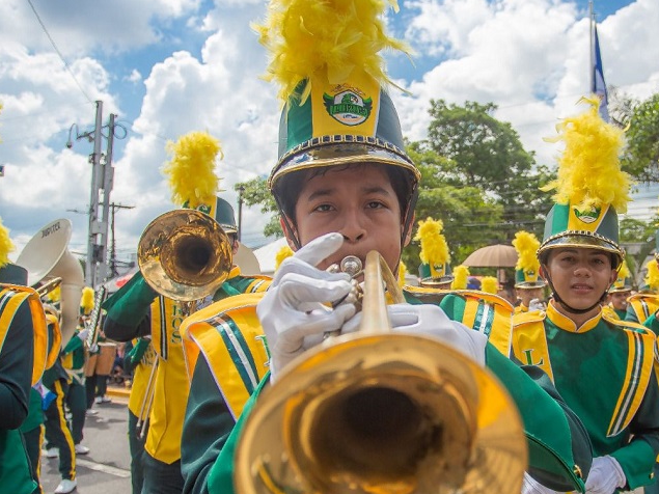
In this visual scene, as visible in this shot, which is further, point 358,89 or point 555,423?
point 358,89

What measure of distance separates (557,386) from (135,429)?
341 cm

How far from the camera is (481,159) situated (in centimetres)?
2861

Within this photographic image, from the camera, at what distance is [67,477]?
24.3ft

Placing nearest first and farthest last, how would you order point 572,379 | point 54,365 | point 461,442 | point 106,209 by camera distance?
point 461,442, point 572,379, point 54,365, point 106,209

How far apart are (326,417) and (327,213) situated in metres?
0.76

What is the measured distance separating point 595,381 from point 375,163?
1883mm

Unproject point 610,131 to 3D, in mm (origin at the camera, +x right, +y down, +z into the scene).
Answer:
(1634, -670, 3562)

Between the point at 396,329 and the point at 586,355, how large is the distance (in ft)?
7.52

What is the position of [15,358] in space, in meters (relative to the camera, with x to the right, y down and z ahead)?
(-1.52, 0.54, 3.00)

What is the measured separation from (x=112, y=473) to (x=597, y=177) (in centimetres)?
747

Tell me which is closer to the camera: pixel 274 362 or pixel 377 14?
pixel 274 362

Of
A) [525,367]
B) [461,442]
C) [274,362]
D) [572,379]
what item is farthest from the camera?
[572,379]

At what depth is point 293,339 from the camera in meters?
1.15

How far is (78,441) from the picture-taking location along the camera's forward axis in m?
9.11

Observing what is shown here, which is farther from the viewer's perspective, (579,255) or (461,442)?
(579,255)

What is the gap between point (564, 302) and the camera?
3.20 metres

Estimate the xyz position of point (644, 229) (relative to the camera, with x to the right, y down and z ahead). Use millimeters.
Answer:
(11185, -600, 21604)

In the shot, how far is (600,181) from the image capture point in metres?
3.43

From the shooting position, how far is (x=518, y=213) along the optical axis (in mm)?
28130

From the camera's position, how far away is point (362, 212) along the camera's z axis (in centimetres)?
173

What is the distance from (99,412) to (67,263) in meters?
7.95

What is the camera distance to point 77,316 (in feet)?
24.4
